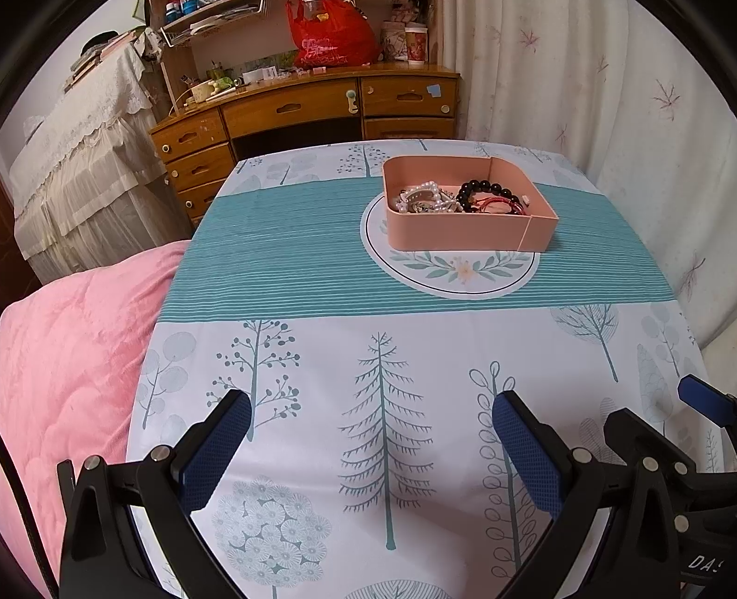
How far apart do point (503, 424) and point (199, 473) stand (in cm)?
10.4

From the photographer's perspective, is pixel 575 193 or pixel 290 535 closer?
pixel 290 535

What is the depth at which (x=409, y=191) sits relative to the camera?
0.306 m

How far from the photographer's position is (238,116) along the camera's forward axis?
0.789 metres

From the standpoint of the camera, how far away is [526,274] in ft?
0.840

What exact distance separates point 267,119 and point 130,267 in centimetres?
67.1

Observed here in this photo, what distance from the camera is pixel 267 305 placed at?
0.253 meters

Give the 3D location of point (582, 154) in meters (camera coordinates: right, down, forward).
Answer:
(0.445, -0.309, 0.416)

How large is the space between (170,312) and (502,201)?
392mm

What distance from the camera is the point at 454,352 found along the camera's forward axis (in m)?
0.213

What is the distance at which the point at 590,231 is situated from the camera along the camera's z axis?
0.297m

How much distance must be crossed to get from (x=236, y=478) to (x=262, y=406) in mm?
61

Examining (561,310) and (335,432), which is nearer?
(335,432)

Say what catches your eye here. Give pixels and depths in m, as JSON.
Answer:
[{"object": "pink tray", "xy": [468, 231], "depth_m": 0.258}]

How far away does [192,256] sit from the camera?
30.9 cm

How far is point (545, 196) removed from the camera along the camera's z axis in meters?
0.343

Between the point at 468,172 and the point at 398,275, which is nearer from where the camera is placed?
the point at 398,275

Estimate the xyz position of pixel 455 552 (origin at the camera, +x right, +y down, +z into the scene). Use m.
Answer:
(0.057, 0.163, 0.125)
